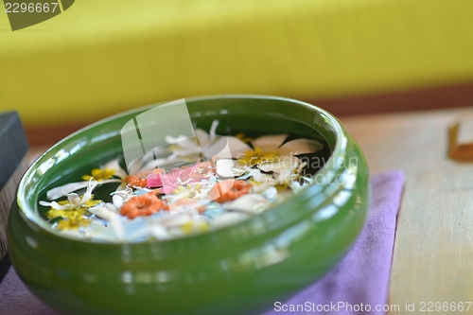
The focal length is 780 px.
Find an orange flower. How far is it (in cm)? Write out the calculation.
Location: (143, 205)
Edge pixels: (120, 210), (163, 201)
Span in pixels = sqrt((163 - 120)^2 + (210 - 201)^2) = 44 px
True span: about 3.8 cm
Distance = focal length * true span / span in pixels = 780 * 3.8 / 44 = 67.4 cm
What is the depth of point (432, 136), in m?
0.961
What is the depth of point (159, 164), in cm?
80.7
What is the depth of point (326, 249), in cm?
60.9
